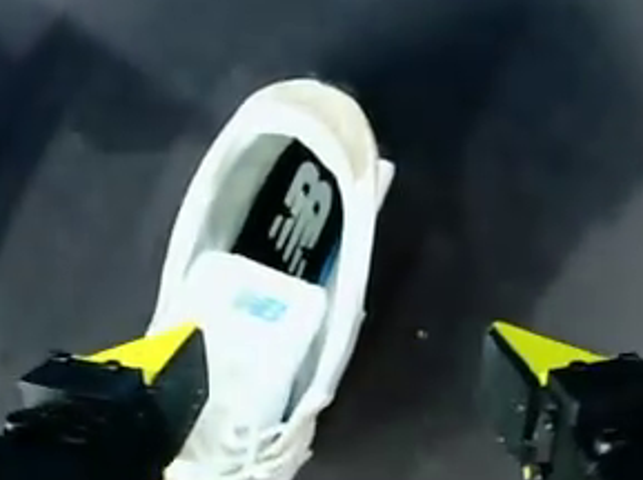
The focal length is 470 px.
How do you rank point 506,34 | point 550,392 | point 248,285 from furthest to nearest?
point 506,34, point 248,285, point 550,392

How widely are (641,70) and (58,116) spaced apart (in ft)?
1.382

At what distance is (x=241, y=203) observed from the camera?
0.228 metres

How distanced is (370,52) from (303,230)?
0.124 metres

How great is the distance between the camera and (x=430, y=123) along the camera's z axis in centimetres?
27.8

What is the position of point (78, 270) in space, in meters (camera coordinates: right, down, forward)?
(-0.163, 0.026, 0.290)

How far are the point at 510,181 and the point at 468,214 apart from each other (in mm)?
35

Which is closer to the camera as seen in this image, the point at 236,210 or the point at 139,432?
the point at 139,432

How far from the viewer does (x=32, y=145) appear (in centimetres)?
28.4

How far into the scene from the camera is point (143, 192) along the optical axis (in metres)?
0.285

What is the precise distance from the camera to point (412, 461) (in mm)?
296

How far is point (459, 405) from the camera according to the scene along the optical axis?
0.957 feet

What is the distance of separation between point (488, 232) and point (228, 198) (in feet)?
0.533

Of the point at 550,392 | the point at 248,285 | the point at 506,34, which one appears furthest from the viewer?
the point at 506,34

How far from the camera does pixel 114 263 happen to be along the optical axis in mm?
289

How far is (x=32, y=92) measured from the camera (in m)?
0.282

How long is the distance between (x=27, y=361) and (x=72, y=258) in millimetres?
95

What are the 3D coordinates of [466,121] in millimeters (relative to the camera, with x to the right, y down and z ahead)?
(90, -73, 277)

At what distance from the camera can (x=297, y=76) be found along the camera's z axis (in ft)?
0.910

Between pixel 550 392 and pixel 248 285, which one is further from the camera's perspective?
pixel 248 285

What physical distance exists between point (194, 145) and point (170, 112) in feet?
0.091

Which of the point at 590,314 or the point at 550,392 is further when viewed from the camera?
the point at 590,314

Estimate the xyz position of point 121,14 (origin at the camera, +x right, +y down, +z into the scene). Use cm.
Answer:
(-14.1, -14.8, 27.6)
